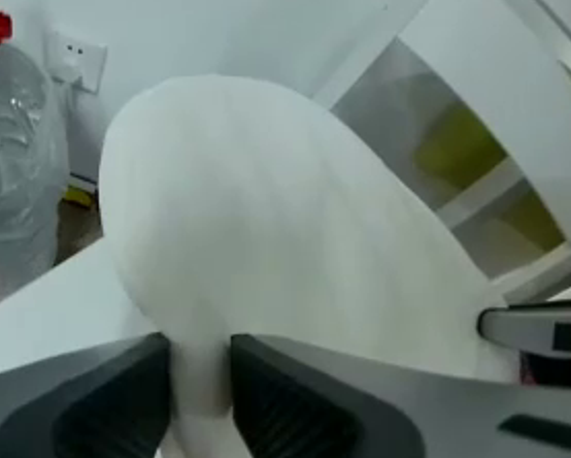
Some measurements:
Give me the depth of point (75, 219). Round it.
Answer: 59 cm from the camera.
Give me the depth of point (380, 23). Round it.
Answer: 29 cm from the camera.
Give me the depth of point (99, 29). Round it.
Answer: 32 cm from the camera.
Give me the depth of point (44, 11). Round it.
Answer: 28 cm from the camera.
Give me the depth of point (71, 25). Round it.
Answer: 31 cm from the camera.
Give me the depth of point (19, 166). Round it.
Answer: 24 cm from the camera.
